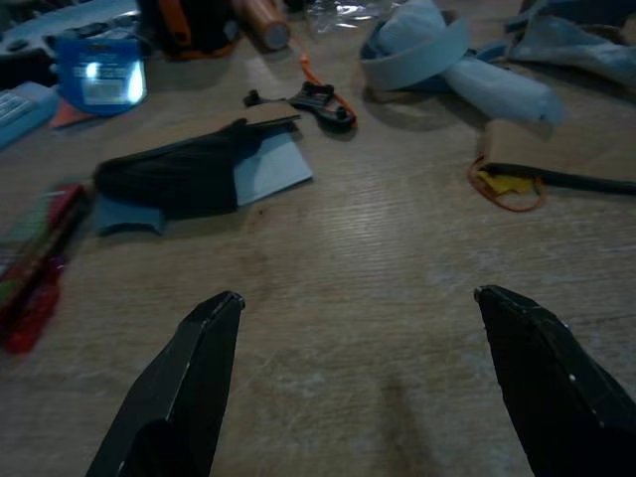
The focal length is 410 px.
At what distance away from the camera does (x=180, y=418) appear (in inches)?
2.63

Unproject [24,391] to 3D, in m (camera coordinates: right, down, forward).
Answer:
(-0.149, 0.077, 0.201)

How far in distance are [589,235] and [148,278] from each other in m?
0.24

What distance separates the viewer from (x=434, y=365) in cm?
17.4

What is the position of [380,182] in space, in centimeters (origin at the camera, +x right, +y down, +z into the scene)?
(3.7, -3.5, 25.3)

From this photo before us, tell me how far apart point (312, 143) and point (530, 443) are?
0.794ft

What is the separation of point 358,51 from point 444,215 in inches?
8.59

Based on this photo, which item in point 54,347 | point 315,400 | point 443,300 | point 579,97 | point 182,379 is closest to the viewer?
point 182,379

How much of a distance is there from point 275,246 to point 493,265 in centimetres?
11.7

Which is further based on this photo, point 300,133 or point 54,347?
point 300,133

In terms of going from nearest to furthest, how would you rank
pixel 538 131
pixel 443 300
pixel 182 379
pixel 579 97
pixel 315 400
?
pixel 182 379 < pixel 315 400 < pixel 443 300 < pixel 538 131 < pixel 579 97

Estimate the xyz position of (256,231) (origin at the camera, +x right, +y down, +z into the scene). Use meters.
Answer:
(-0.039, -0.004, 0.244)

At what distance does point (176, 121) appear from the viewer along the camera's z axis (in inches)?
13.56

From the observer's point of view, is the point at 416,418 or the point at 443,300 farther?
the point at 443,300

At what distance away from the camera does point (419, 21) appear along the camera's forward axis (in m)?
0.28

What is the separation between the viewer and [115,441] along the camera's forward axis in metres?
0.06

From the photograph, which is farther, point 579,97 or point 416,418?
point 579,97

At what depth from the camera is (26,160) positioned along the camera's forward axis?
35.0 cm

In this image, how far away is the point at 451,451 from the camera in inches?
5.98

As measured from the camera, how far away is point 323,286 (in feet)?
0.69

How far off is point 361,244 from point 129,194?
152mm

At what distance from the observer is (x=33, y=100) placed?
15.07 inches

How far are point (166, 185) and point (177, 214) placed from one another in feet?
0.07
